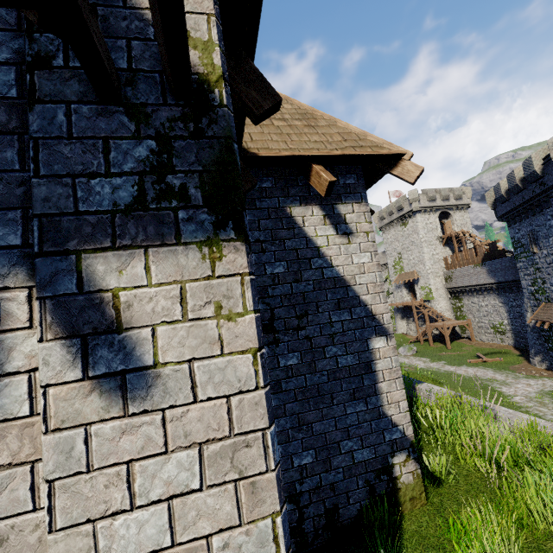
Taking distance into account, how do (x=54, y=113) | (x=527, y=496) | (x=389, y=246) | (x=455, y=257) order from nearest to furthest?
(x=54, y=113) → (x=527, y=496) → (x=455, y=257) → (x=389, y=246)

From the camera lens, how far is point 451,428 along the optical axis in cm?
693

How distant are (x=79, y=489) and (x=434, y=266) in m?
48.4

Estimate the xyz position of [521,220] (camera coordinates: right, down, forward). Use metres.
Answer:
(21.62, -4.92, 24.41)

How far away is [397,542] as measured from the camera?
157 inches

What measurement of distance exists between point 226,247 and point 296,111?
17.7ft

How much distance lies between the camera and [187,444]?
123cm

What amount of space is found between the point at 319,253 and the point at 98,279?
3.88m

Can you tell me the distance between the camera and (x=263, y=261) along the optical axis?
15.0 ft

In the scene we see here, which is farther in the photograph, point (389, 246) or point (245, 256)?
point (389, 246)

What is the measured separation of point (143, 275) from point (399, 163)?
489 cm

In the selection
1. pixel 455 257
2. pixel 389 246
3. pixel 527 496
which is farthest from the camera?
pixel 389 246

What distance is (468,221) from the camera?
148ft

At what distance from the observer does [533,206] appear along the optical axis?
888 inches

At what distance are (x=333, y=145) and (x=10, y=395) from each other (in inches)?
194

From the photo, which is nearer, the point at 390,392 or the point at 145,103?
the point at 145,103

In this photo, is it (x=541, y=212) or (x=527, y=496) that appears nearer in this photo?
(x=527, y=496)

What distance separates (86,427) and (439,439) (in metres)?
7.47

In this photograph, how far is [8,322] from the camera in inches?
47.2

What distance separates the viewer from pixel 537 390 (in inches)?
791

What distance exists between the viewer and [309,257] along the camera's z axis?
474 cm

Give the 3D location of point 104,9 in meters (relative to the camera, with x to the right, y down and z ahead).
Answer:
(-0.89, -1.38, 1.44)

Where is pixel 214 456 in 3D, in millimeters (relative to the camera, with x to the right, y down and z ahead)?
(-279, 814, 1250)
